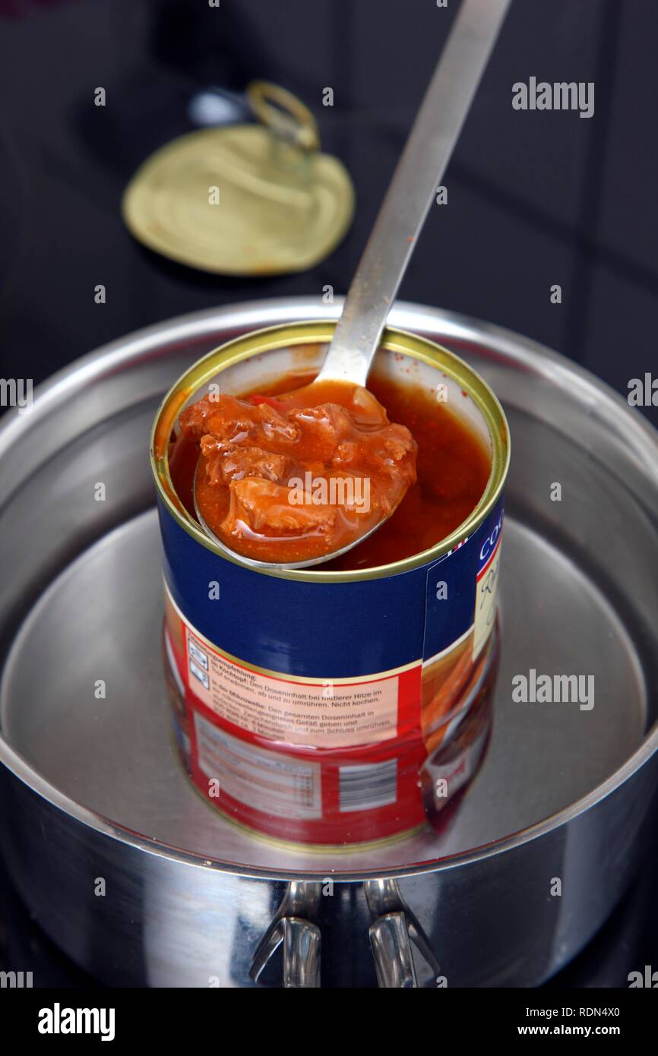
(1) Please tell me the depth of the removed can lid at <244, 194> as seen from the camera. [cm] Number only.
Solution: 82.6
(2) Please tell me the depth of the can label at <336, 715> as seen from the camera. [cm] Number only.
Solution: 57.2
(3) Please tell me the depth of the tin can at <324, 638> as seen from the camera. [cm] Number only.
Solution: 55.0
(4) Please tell me the depth of the point at <444, 891> as seen from the camera. [cm] Number only.
Solution: 54.9
